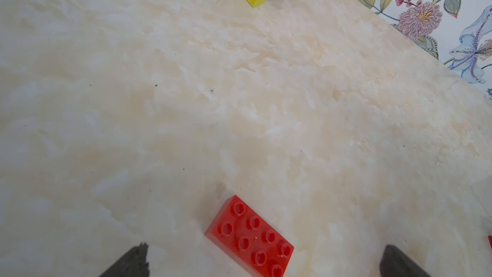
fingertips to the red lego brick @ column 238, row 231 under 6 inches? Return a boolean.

true

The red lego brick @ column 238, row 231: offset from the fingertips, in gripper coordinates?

left 0.8 inches, down 2.3 inches and forward 2.5 inches

